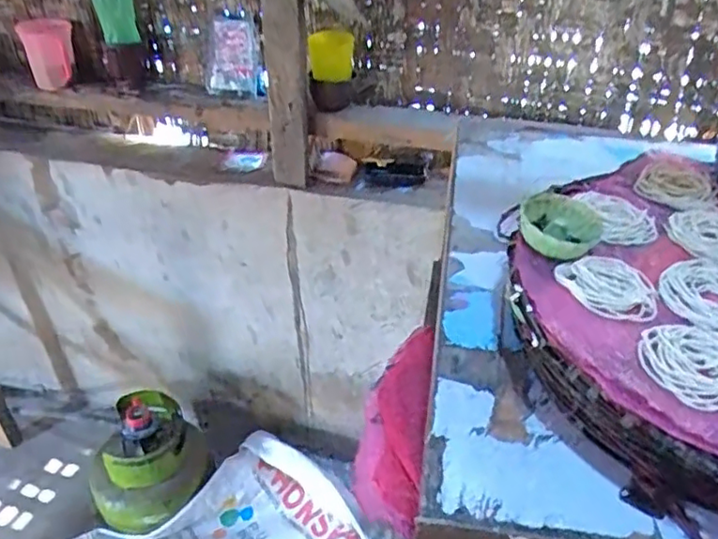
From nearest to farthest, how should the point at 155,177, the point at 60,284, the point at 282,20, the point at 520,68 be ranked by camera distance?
the point at 282,20 → the point at 520,68 → the point at 155,177 → the point at 60,284

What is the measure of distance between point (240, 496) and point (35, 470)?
57.1 centimetres

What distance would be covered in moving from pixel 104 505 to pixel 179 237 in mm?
586

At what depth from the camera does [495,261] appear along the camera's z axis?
0.579 metres

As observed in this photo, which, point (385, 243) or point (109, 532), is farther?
point (109, 532)

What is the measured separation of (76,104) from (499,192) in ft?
2.930

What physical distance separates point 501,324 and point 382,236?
59.8cm

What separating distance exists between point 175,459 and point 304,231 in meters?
0.588

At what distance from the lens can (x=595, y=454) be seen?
0.416 metres

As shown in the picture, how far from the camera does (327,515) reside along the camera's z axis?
54.58 inches

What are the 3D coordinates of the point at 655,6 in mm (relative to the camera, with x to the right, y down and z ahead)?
(450, -400, 932)

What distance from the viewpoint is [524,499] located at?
15.21 inches

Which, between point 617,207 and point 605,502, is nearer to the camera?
point 605,502

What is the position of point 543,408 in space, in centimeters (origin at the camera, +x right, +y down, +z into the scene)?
(13.3, 10.1, 44.3)

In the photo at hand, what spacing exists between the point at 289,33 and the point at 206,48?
0.310 meters

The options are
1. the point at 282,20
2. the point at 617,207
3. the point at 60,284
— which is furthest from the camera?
the point at 60,284

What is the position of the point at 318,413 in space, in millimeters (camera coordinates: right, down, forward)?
(-96, 342, 1451)

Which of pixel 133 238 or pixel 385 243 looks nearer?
pixel 385 243

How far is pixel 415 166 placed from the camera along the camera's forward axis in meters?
1.133

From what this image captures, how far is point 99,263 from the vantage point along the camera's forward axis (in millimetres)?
1345

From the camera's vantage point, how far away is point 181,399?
1.566m

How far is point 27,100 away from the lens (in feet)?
3.936

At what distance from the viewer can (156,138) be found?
1225 millimetres
